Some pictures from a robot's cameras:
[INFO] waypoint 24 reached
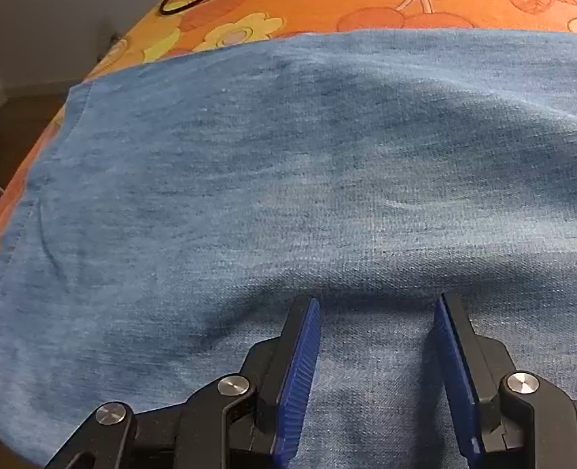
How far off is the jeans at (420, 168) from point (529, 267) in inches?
2 inches.
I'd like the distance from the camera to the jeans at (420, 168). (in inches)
6 inches.
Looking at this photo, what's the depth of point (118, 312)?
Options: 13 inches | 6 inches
6 inches
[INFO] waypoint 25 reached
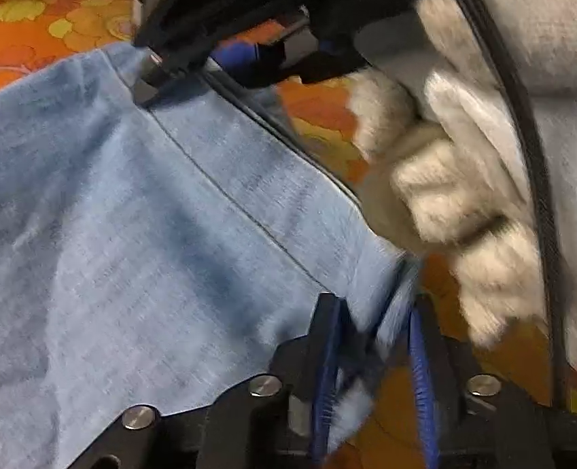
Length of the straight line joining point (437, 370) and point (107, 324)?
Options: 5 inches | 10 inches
5 inches
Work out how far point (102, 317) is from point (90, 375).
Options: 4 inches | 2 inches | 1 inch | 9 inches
1 inch
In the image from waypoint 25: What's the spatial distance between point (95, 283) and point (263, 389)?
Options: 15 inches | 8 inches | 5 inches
5 inches
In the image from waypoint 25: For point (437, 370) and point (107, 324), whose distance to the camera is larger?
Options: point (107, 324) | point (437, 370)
point (107, 324)
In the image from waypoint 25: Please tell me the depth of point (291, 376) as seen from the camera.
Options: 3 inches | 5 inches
3 inches
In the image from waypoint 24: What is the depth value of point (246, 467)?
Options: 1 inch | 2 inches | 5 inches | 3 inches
3 inches
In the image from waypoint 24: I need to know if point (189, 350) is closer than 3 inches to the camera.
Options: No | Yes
No
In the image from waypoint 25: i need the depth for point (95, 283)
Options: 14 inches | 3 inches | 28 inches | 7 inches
7 inches
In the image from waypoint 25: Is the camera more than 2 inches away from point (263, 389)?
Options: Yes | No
Yes
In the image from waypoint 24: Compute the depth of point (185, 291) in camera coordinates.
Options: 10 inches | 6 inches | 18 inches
6 inches
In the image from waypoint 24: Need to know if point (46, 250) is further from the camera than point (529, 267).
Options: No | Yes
Yes
